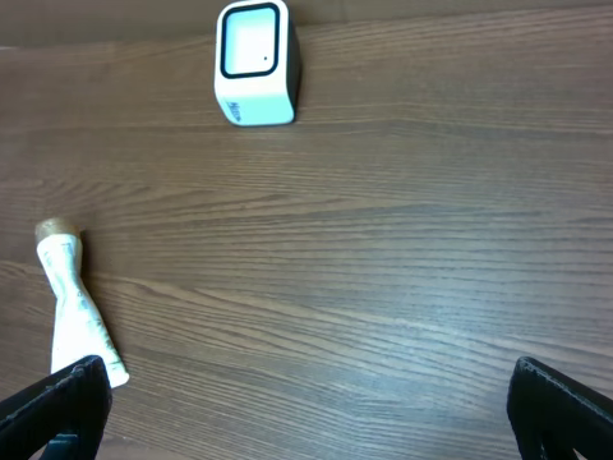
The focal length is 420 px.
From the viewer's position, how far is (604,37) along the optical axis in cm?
43.7

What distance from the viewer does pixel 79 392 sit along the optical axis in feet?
0.274

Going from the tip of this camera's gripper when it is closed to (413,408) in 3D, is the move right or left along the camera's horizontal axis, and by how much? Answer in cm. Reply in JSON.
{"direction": "right", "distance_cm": 9.3}

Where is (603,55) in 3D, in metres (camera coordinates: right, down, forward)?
(0.312, -0.183, 0.430)

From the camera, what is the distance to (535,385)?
84 millimetres

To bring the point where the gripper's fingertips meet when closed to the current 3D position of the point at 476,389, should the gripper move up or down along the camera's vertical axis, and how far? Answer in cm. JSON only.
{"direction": "down", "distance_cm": 10.1}

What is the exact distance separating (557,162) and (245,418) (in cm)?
39.1

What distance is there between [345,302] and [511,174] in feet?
0.685

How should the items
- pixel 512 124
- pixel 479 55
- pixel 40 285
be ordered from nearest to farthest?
pixel 512 124, pixel 479 55, pixel 40 285

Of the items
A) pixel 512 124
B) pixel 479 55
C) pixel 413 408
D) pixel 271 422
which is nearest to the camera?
pixel 413 408

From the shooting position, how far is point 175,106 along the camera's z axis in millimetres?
572

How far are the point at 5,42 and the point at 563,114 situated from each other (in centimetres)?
92.3

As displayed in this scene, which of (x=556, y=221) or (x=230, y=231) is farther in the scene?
(x=230, y=231)

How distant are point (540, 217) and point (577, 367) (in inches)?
5.29

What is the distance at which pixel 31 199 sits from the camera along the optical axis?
584mm

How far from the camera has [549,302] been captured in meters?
0.361

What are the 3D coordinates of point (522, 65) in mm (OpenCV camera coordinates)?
(238, -180, 451)

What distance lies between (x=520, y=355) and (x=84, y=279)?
0.483 m

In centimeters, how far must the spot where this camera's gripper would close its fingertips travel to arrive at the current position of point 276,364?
32.8

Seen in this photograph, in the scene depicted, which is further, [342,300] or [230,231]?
[230,231]

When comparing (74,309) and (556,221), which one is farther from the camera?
(74,309)

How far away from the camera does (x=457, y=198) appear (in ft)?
1.368

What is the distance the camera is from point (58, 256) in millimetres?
465

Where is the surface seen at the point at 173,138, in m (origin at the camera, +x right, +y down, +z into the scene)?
(-0.178, -0.122, 0.553)

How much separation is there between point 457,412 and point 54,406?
1.142 ft

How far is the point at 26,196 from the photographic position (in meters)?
0.590

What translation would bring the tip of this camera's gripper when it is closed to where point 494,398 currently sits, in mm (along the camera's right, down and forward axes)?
(159, 107, 252)
